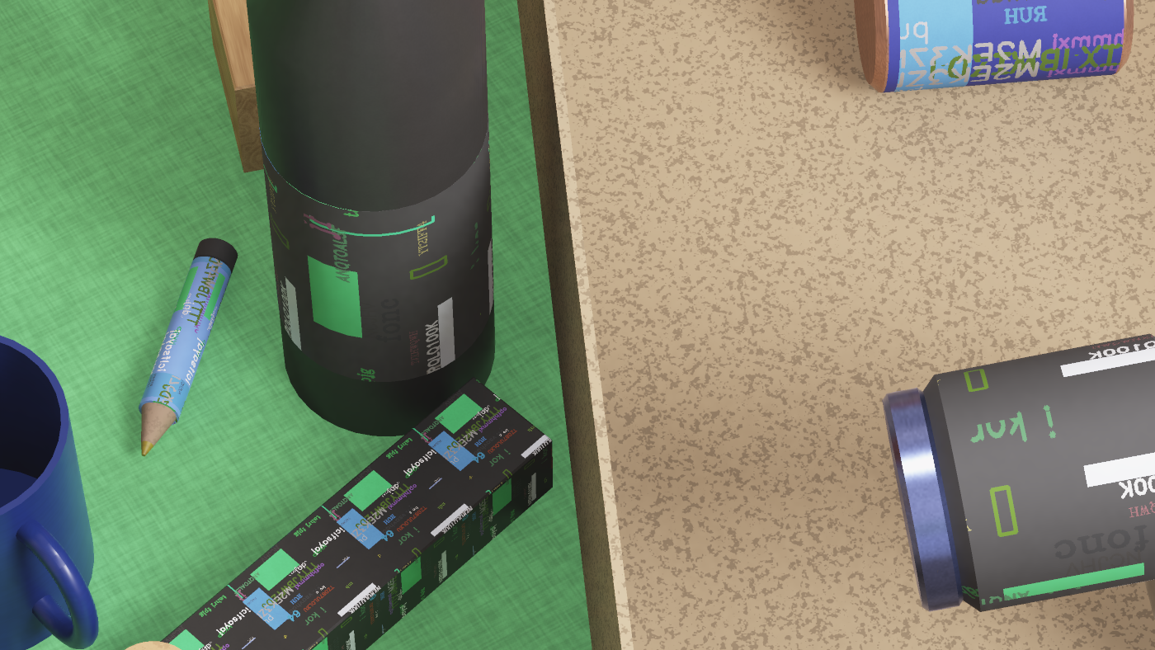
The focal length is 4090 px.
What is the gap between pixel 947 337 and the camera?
169.9 cm

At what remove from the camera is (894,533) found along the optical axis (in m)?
1.644

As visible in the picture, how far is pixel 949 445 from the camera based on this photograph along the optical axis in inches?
56.33

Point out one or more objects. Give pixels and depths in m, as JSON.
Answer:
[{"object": "marker", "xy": [186, 339], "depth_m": 1.682}]

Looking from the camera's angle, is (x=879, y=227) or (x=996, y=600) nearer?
(x=996, y=600)

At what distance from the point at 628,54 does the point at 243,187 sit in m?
0.179

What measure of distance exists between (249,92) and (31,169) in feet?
0.366

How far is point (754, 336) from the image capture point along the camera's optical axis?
1699 millimetres

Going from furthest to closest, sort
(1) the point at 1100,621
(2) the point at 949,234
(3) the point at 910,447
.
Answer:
(2) the point at 949,234, (1) the point at 1100,621, (3) the point at 910,447

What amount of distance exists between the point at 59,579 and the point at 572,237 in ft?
0.765

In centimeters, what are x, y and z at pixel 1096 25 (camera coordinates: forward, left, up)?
(172.5, -21.9, 12.6)

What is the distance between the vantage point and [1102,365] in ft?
4.731

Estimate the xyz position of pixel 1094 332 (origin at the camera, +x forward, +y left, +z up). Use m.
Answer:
(1.700, -0.215, -0.003)

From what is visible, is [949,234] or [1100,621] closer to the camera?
[1100,621]

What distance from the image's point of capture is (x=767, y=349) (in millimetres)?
1695

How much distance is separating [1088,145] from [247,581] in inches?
16.66

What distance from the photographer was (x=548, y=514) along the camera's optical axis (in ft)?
5.423

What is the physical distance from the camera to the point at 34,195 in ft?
5.725
